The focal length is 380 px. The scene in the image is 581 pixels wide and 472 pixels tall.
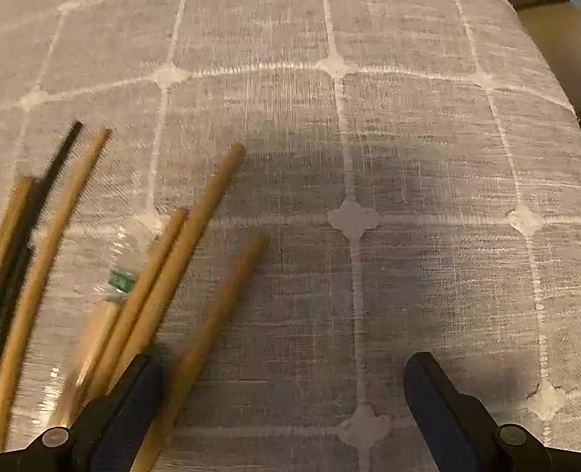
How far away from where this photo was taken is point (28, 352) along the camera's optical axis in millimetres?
113

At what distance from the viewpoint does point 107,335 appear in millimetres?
113

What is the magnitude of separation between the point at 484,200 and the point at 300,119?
3.05 inches

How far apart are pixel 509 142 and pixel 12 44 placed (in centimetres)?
26.6

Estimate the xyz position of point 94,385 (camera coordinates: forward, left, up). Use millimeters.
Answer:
(107, 65, -49)

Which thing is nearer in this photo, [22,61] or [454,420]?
[454,420]

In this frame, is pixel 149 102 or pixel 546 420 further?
pixel 149 102

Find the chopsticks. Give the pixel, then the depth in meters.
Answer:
[164,268], 0.122 meters

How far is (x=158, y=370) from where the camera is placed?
0.11 m

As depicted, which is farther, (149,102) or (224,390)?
(149,102)

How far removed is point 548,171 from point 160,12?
19.8 centimetres

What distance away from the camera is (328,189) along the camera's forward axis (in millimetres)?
134

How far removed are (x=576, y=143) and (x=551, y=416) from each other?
12.7 cm

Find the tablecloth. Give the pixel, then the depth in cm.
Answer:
[407,132], 14.1 cm

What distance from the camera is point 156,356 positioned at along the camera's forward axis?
0.12 meters

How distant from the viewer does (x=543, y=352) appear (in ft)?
0.38

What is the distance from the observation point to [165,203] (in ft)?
0.43

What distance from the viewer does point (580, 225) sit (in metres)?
0.13

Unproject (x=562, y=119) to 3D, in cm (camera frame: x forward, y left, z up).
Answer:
(14.9, -13.5, 6.0)
